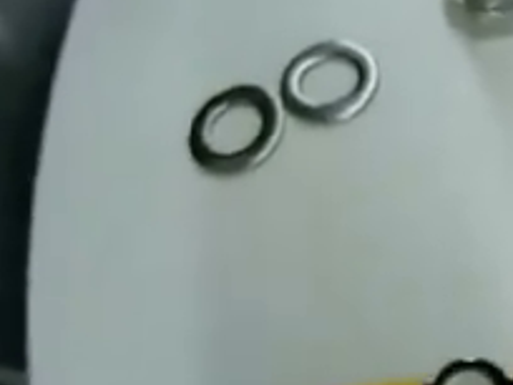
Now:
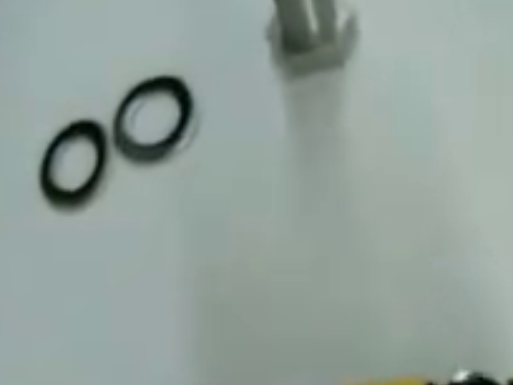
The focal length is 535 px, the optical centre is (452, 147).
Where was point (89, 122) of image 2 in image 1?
[248, 86]
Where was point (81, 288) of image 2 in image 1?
[247, 251]
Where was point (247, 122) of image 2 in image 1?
[431, 80]
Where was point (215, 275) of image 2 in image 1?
[415, 224]
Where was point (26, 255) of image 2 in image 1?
[170, 223]
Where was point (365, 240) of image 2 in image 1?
out of view
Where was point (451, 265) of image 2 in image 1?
out of view
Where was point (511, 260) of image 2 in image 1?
out of view
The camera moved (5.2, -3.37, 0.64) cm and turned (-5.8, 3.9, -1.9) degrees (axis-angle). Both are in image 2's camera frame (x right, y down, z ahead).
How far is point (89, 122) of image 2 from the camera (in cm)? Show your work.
Same point in image 1: (248, 86)
Lens distortion: too large to triangulate
Depth ≈ 17.1 cm
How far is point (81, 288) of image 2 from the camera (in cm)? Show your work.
Same point in image 1: (247, 251)
Lens distortion: too large to triangulate
Depth ≈ 14.6 cm
